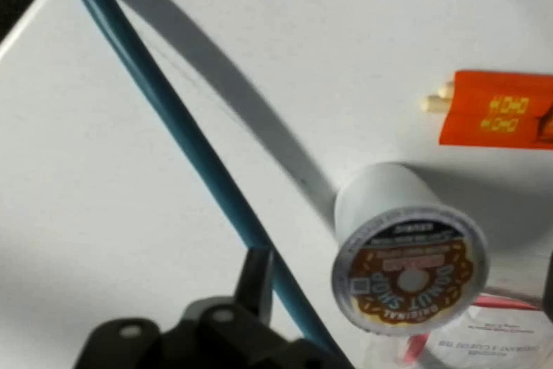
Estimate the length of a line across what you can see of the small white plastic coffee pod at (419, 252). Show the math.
Physical size ≈ 4.6 cm
Endpoints: (339, 246), (487, 257)
Size in the image = √((487 - 339)² + (257 - 246)²) = 148 px
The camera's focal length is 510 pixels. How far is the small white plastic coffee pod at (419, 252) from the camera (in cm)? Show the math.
Distance = focal length · physical size / size in the image = 510 · 4.6 / 148 = 15.9 cm
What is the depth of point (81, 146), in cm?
17.6
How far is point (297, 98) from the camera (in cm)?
17.3
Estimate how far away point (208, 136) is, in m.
0.18
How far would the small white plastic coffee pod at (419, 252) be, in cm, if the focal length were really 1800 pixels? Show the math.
Distance = focal length · physical size / size in the image = 1800 · 4.6 / 148 = 55.9 cm
